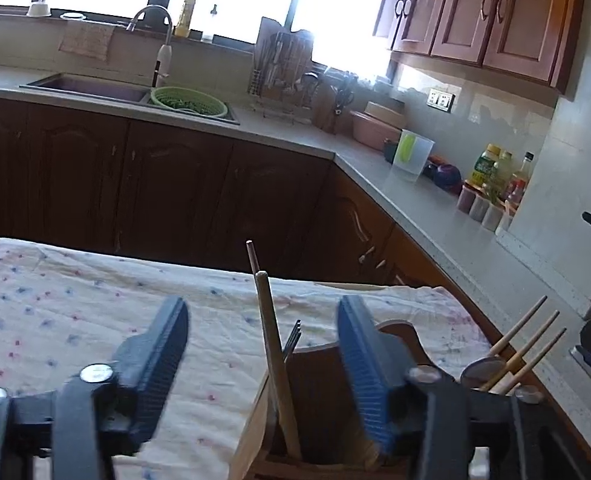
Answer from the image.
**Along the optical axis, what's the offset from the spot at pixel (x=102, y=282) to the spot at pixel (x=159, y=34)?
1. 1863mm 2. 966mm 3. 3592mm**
2.

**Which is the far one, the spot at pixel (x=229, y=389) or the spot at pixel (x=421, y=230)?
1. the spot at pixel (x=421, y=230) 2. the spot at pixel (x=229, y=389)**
1.

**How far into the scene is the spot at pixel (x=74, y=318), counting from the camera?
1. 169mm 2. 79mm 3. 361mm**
3.

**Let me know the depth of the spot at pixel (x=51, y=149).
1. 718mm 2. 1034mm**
2.

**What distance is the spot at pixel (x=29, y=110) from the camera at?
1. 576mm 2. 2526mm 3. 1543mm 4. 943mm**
4.

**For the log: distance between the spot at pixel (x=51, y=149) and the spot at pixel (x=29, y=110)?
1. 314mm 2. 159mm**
2.

